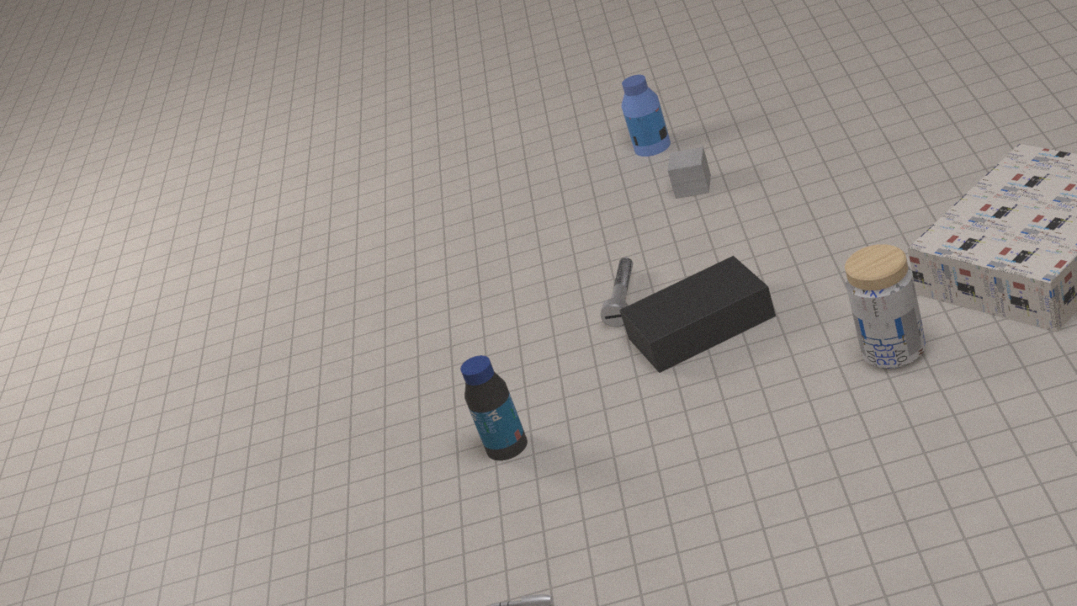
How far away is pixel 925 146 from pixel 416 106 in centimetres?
80.1

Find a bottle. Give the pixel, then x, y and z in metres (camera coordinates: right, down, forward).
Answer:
[644, 117], at (0.130, -0.228, 1.953)

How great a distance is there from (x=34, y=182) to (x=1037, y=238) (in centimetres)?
161.0

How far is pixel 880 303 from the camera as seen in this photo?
4.779 ft

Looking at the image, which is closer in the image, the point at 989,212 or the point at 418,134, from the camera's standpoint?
the point at 989,212

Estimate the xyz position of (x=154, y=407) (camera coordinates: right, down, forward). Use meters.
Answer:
(-0.444, 0.121, 1.836)

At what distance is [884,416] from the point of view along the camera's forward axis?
1.452m

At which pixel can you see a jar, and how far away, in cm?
(884, 306), 145.8 cm

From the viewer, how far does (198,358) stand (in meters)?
1.898

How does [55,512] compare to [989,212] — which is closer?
[989,212]

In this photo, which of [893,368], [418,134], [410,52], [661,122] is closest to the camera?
[893,368]

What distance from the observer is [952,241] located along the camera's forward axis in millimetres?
1544

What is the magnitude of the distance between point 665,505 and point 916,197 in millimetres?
513

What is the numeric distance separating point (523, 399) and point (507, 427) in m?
0.096

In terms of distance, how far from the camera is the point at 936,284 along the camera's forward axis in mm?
1558

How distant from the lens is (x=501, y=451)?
155.7cm

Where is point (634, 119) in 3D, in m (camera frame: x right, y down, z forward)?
(0.119, -0.226, 1.958)

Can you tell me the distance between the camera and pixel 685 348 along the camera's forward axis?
1.604m

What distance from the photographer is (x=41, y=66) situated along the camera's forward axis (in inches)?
115.78
